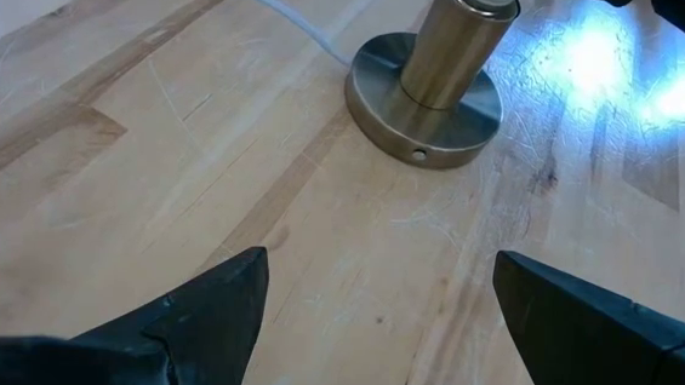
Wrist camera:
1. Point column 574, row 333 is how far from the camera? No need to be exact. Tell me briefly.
Point column 574, row 333 has a depth from the camera of 7cm.
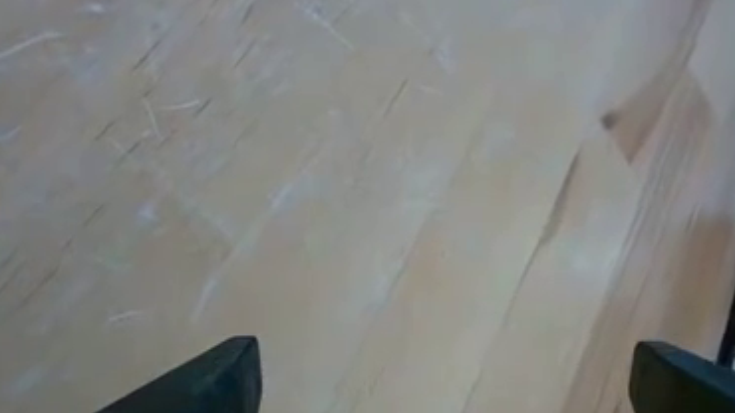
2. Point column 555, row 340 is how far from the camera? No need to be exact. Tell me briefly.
Point column 555, row 340 has a depth from the camera of 21cm.
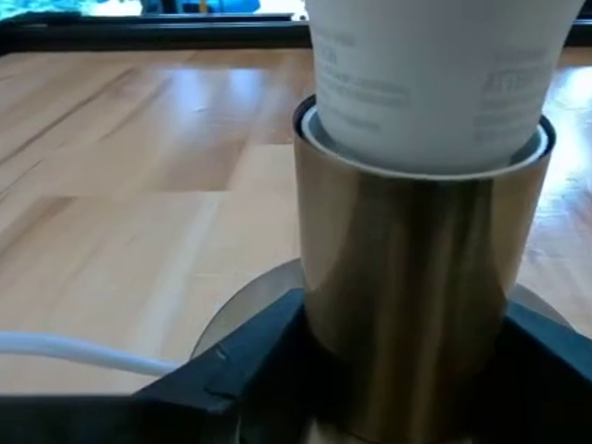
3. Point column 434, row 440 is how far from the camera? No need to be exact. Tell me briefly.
Point column 434, row 440 has a depth from the camera of 9cm.
